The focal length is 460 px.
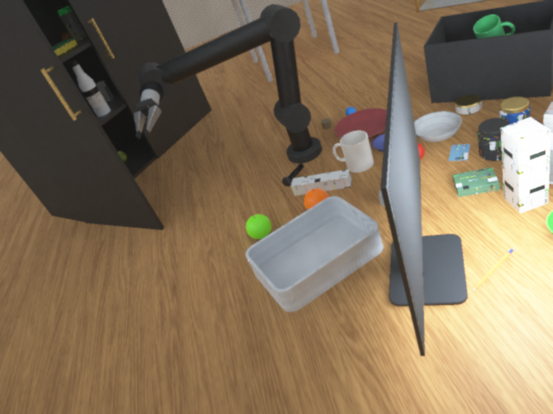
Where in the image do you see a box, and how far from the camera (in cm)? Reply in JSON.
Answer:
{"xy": [475, 182], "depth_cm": 124.0}

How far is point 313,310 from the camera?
1111 mm

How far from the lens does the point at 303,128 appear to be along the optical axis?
1581 mm

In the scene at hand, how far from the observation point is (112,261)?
155.5 centimetres

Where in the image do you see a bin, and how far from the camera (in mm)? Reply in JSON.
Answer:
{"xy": [312, 250], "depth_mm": 1272}

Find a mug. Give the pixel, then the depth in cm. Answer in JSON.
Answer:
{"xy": [355, 153], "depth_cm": 145.2}

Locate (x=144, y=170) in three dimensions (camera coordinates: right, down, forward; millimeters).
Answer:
(-589, -164, 2038)

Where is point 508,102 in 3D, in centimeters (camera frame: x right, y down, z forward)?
(67.2, -30.4, 132.2)

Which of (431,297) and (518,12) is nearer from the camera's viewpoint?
(431,297)

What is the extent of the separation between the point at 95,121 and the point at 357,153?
80.5 centimetres

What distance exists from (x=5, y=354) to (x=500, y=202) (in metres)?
1.470

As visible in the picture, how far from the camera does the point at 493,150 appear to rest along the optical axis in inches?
50.92

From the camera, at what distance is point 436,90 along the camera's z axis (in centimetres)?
164.3

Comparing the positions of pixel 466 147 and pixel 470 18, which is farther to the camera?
pixel 470 18

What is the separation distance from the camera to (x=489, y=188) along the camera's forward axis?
1222 millimetres

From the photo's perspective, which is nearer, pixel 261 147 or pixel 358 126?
pixel 358 126

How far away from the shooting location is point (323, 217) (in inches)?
52.28

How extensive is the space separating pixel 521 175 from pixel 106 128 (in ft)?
5.852

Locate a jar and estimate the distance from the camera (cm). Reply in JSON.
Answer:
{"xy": [491, 139], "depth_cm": 127.5}

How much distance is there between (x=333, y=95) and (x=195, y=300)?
1158mm

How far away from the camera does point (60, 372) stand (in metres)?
1.225
